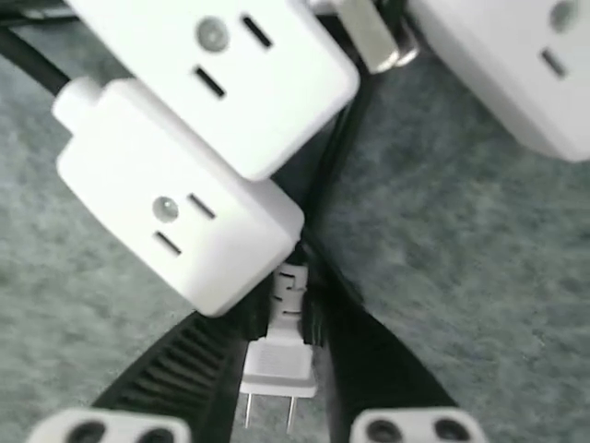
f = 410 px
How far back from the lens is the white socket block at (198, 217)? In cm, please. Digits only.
8.9
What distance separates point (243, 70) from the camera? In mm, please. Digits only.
78
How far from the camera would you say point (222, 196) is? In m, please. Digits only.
0.087
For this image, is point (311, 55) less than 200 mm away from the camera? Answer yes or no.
yes
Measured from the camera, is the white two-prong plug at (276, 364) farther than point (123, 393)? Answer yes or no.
yes
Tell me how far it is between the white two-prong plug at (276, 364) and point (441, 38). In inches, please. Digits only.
3.8
